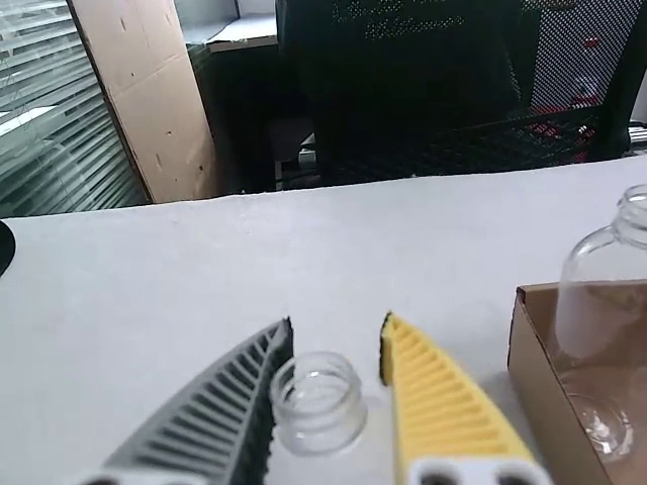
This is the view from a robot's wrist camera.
<question>Any idea how far the spot at (480, 429) is from the box wall located at (531, 373)?</question>
<answer>About 4.9 inches.</answer>
<question>What's the difference between how far the spot at (383, 227) is and how far the box wall located at (531, 373) is from the camera?</question>
<answer>6.3 inches.</answer>
<question>Okay, how far behind the spot at (585, 277) does the spot at (541, 198) sit?</question>
<answer>Roughly 8.5 inches farther from the camera.</answer>
<question>please estimate depth for the spot at (327, 154)</question>
<answer>About 25.3 inches.</answer>
<question>Which is nearer to us in this shot, the spot at (503, 236) or the spot at (480, 429)?</question>
<answer>The spot at (480, 429), it seems.</answer>
